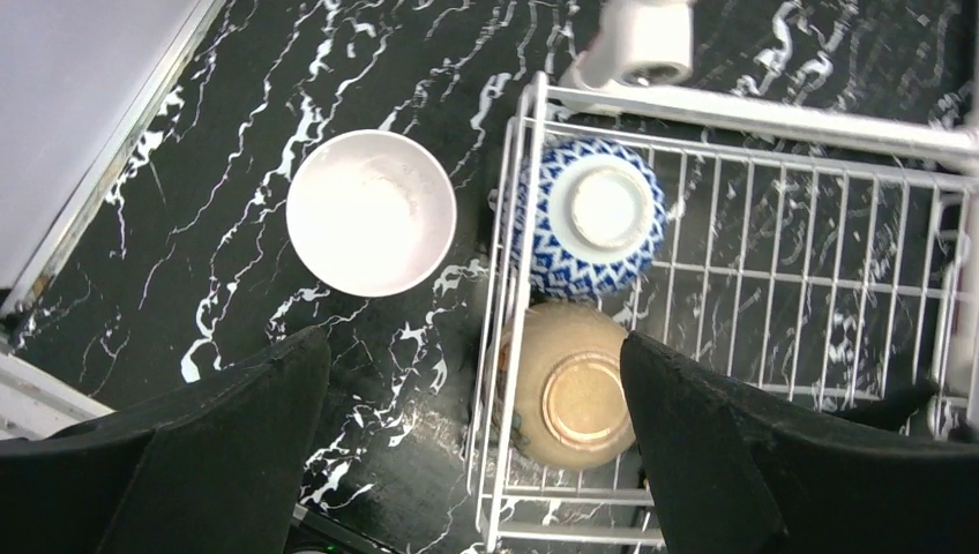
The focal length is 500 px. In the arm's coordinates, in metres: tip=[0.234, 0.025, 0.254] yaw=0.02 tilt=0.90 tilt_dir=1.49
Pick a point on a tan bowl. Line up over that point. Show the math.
Tan bowl: at (573, 426)
Going straight down, the gripper lands at: (436, 309)
Gap right in the picture ≈ 0.075 m
Gap up in the picture ≈ -0.065 m
Picture right, in the arm's axes = (cos(yaw), sin(yaw)) = (cos(0.02), sin(0.02)) = (1.000, 0.020)
Picture up, in the arm's axes = (-sin(yaw), cos(yaw)) = (-0.020, 1.000)
Move = gap right × picture right + gap up × picture up = 0.075 × (1.000, 0.020) + (-0.065) × (-0.020, 1.000) = (0.076, -0.064) m
New position = tip + move = (0.234, 0.025) + (0.076, -0.064) = (0.310, -0.039) m
Length of the move = √(0.076² + (-0.064)²) = 0.099 m
Lined up already (within 0.02 m)? 0.099 ≥ 0.02, so no
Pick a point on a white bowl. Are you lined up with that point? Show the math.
White bowl: at (372, 195)
Going straight down, the gripper lands at: (436, 309)
Gap right in the picture ≈ -0.048 m
Gap up in the picture ≈ 0.084 m
Picture right, in the arm's axes = (cos(yaw), sin(yaw)) = (cos(0.02), sin(0.02)) = (1.000, 0.020)
Picture up, in the arm's axes = (-sin(yaw), cos(yaw)) = (-0.020, 1.000)
Move = gap right × picture right + gap up × picture up = -0.048 × (1.000, 0.020) + 0.084 × (-0.020, 1.000) = (-0.050, 0.083) m
New position = tip + move = (0.234, 0.025) + (-0.050, 0.083) = (0.184, 0.108) m
Length of the move = √((-0.050)² + 0.083²) = 0.097 m
Lined up (within 0.02 m)? 0.097 ≥ 0.02, so no
